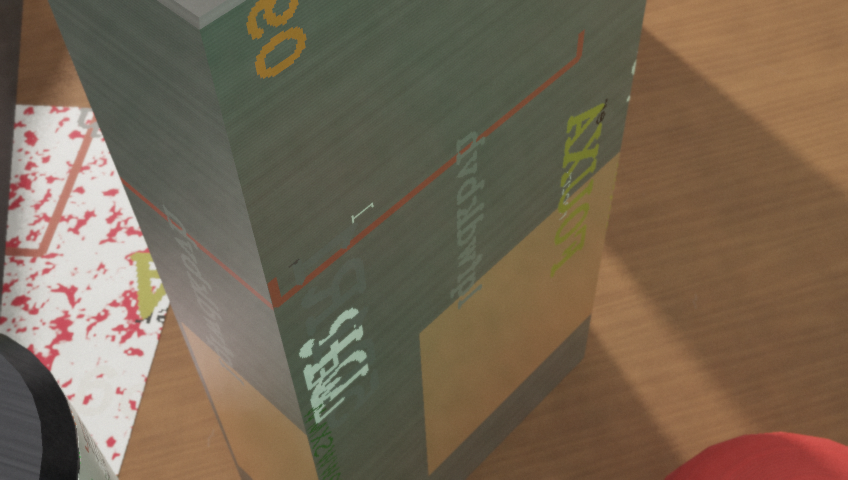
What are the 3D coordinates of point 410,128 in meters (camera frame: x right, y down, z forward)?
(-0.002, -0.017, 0.156)

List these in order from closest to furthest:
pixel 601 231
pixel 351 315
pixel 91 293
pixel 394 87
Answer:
pixel 394 87, pixel 351 315, pixel 601 231, pixel 91 293

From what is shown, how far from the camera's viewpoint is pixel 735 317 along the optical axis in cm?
30.7

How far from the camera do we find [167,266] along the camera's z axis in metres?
0.185

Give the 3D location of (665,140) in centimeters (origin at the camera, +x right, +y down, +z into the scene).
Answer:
(8.4, -3.5, 35.2)

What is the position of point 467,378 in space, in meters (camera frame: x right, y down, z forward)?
(0.010, 0.032, 0.235)

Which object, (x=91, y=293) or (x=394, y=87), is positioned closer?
(x=394, y=87)

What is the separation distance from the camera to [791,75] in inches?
14.58

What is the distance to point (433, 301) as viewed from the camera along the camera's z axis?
0.647 feet

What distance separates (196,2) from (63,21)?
0.039 meters

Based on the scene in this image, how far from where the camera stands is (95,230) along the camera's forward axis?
33.5 cm

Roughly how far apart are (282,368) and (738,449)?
10.6 centimetres

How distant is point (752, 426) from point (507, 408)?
72 mm

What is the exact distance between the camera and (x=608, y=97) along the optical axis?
207mm

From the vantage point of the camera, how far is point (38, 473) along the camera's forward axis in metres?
0.149

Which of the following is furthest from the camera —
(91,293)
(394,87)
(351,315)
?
(91,293)

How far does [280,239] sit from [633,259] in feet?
0.642

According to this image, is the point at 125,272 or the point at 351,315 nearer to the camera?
the point at 351,315

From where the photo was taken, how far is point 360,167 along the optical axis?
0.497 ft

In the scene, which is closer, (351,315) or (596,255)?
(351,315)

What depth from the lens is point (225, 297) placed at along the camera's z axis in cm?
17.0

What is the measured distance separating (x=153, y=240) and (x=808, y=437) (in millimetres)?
146

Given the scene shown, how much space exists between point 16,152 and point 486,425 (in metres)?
0.202
